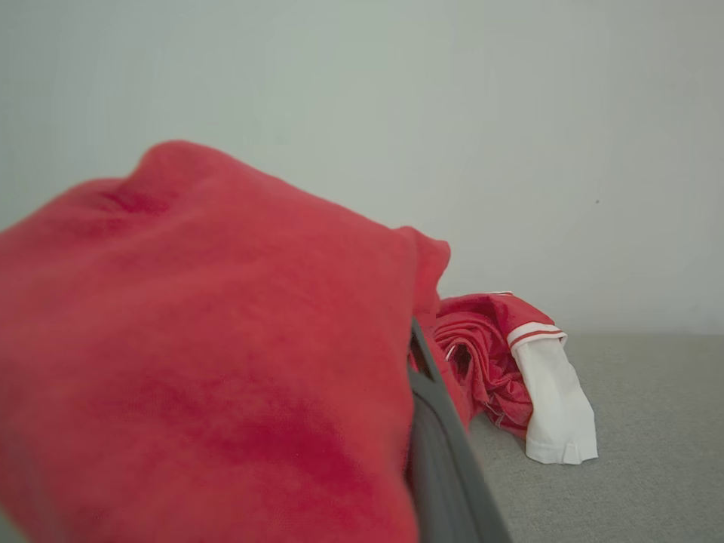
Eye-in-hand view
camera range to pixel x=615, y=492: 272mm
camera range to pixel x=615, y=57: 567mm
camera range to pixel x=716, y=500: 259mm
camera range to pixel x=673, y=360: 472mm
